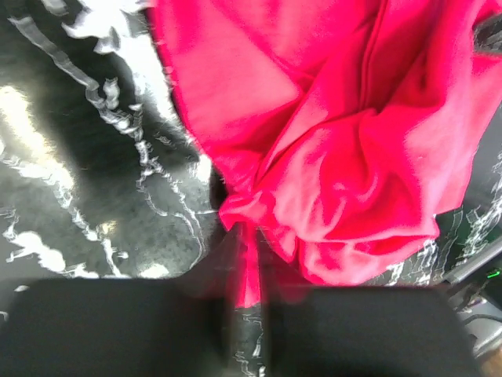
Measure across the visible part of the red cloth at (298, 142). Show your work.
True span ~ 15.9 cm
Edges: (198, 142), (478, 142)
Span in the image = 478 - 198 = 280 px
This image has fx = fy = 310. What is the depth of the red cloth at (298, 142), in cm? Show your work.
Depth = focal length * true span / span in the image = 310 * 15.9 / 280 = 17.6 cm
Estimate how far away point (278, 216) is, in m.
0.17
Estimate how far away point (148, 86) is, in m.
0.14
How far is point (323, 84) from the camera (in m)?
0.16
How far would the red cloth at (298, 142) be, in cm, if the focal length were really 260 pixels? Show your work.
Depth = focal length * true span / span in the image = 260 * 15.9 / 280 = 14.8 cm
